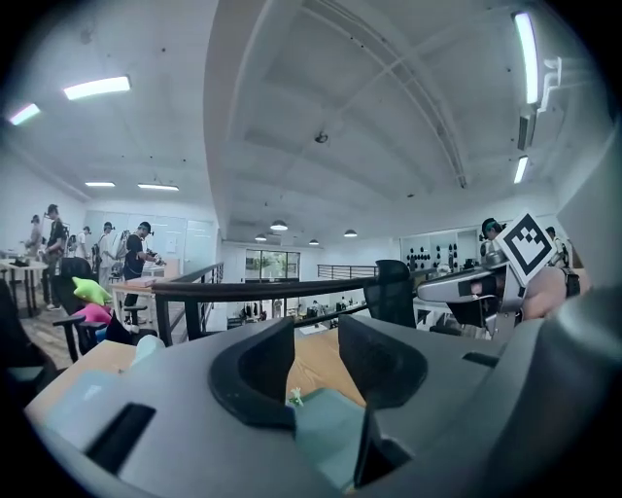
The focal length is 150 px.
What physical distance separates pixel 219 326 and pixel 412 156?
5125 mm

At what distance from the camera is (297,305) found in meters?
8.12

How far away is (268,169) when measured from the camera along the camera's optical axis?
11.848 ft

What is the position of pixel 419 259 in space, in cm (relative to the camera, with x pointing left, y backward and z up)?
(-489.7, -590.0, -61.4)

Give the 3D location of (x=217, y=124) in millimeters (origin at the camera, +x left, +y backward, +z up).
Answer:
(750, -830, 948)

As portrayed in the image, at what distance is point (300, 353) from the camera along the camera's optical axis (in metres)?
0.53

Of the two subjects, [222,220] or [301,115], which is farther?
[222,220]

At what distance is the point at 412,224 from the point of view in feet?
16.38

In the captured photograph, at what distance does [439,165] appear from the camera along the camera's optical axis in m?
2.82

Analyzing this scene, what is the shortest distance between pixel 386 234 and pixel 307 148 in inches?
180.04

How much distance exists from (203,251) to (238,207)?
7.534 ft

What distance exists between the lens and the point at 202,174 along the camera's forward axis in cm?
335.3

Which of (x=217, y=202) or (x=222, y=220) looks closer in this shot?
(x=217, y=202)

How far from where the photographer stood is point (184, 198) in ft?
12.03

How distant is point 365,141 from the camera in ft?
8.43

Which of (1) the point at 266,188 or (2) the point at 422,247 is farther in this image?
(2) the point at 422,247

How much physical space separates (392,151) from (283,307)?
26.296 ft
